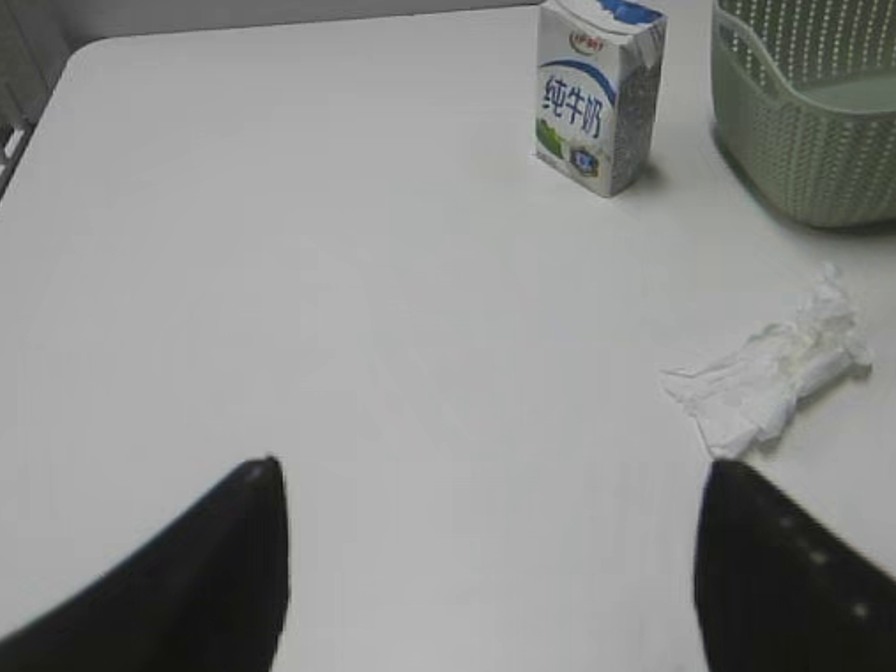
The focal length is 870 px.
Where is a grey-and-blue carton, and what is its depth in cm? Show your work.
Location: (601, 92)
Opposite edges: (538, 82), (655, 94)
Span in the image = √((655 - 538)² + (94 - 82)²) = 118 px
Physical span ≈ 6.7 cm
Distance from the camera = focal length · physical span / span in the image = 870 · 6.7 / 118 = 49.4 cm
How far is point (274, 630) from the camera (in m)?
0.113
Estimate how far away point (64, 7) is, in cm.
63.3
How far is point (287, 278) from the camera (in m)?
0.471
